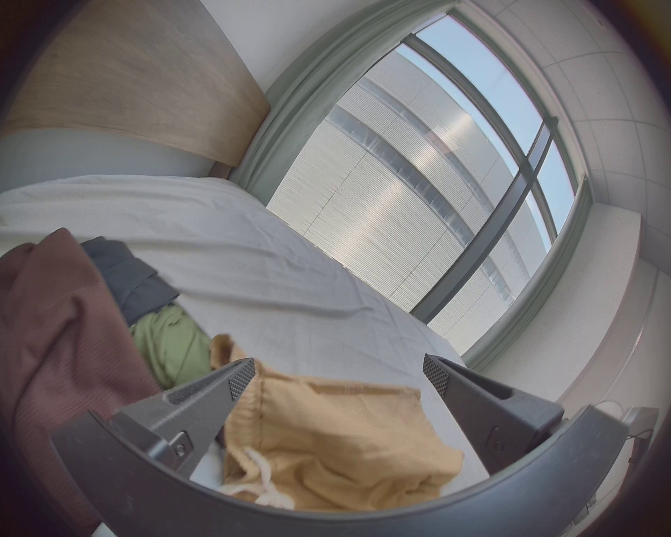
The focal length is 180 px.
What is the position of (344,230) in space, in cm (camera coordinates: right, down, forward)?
(6.0, -24.6, 114.5)

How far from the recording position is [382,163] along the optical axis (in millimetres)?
1014

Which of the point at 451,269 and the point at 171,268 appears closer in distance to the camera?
the point at 171,268

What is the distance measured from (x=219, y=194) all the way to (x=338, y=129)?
2.634 ft

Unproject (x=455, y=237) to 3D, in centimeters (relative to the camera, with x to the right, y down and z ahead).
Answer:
(90.7, -23.2, 120.7)

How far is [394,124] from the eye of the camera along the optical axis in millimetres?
933

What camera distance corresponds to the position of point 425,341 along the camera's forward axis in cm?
86.5

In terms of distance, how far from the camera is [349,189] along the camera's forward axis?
1060mm

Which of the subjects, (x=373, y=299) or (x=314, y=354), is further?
(x=373, y=299)

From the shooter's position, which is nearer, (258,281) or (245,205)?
(258,281)

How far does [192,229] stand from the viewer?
0.34 metres

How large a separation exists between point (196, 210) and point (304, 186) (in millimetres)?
742

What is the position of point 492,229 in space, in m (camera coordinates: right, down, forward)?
(1.210, -0.302, 1.099)

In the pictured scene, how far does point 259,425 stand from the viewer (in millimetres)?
109

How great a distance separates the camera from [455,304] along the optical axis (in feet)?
4.17

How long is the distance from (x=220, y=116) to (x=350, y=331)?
0.91 metres

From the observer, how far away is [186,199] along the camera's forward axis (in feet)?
1.34

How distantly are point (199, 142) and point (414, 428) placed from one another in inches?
42.67

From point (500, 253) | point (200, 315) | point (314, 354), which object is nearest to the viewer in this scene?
point (200, 315)

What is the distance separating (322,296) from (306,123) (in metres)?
0.87

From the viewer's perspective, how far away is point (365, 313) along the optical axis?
643 mm

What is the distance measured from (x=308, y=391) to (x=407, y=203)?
1205mm

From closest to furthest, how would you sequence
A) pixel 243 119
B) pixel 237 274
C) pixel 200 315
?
pixel 200 315
pixel 237 274
pixel 243 119
